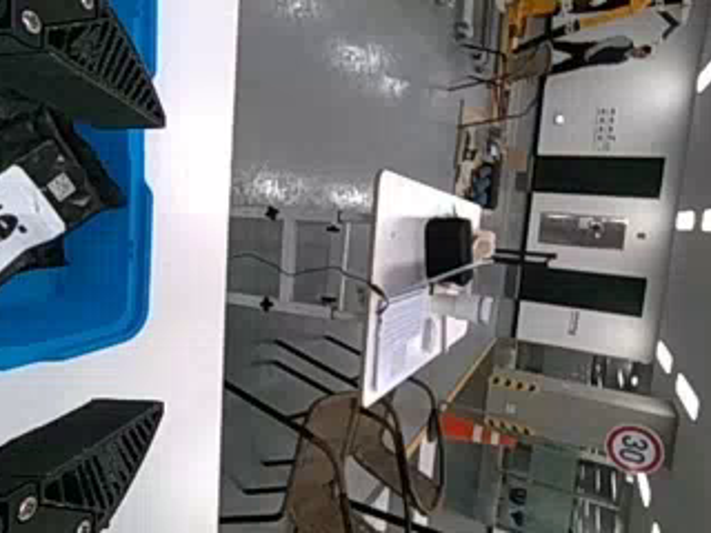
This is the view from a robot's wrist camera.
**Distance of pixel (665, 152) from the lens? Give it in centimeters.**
~806.0 centimeters

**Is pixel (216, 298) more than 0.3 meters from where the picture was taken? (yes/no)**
yes

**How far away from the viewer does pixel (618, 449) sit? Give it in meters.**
~4.408 meters

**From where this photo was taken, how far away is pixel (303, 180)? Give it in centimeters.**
~224.3 centimeters

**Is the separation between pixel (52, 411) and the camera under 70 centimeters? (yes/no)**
yes

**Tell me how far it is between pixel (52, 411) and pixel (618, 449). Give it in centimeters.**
~504.3 centimeters

